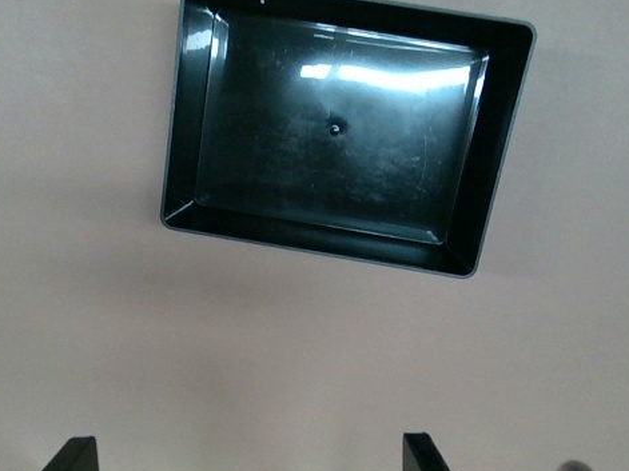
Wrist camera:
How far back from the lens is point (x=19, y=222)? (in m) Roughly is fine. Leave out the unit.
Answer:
0.63
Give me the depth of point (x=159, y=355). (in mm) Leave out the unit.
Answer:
657
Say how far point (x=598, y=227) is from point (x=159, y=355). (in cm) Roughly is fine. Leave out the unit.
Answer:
55
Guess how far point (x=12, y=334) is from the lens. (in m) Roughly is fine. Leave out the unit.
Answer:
0.66
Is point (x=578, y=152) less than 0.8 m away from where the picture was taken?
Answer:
Yes
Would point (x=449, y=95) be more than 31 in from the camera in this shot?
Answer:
No
